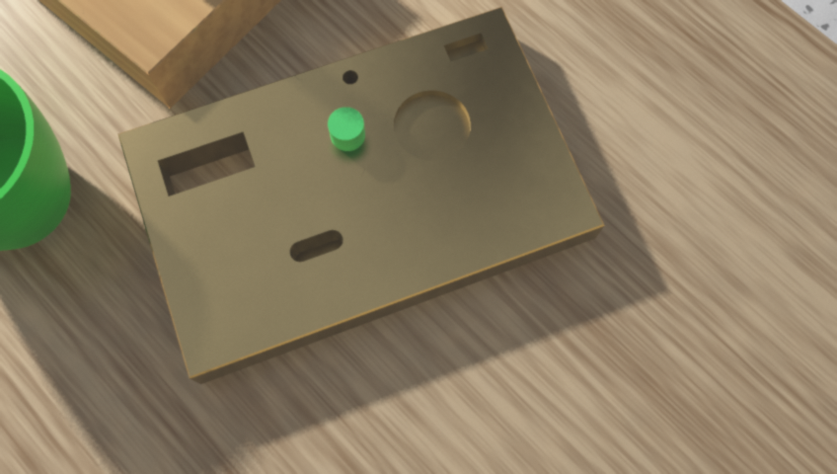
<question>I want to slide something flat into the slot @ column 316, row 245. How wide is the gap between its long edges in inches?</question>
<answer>0.3</answer>
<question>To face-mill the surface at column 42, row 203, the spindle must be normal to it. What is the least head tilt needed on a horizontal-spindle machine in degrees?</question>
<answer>8</answer>
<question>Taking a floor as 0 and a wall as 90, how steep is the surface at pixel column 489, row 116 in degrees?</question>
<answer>0</answer>
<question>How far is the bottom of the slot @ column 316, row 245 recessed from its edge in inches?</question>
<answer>0.5</answer>
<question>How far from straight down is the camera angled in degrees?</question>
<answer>17</answer>
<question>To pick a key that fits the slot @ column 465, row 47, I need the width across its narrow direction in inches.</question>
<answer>0.3</answer>
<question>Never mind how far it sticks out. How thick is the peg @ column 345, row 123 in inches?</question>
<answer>0.5</answer>
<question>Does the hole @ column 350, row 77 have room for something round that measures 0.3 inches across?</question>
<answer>No.</answer>
